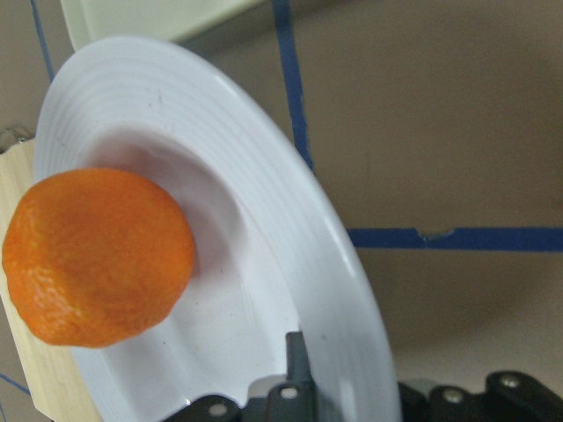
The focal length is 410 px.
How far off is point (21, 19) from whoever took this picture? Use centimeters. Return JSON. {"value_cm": 34.5}
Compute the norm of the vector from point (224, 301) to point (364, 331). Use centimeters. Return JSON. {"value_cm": 8.5}
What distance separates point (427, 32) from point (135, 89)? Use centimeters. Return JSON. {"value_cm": 11.3}
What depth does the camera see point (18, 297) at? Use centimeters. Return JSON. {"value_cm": 12.8}
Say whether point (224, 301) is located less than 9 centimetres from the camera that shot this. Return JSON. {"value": false}
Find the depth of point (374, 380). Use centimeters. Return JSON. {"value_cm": 9.8}
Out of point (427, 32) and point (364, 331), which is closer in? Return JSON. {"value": "point (364, 331)"}
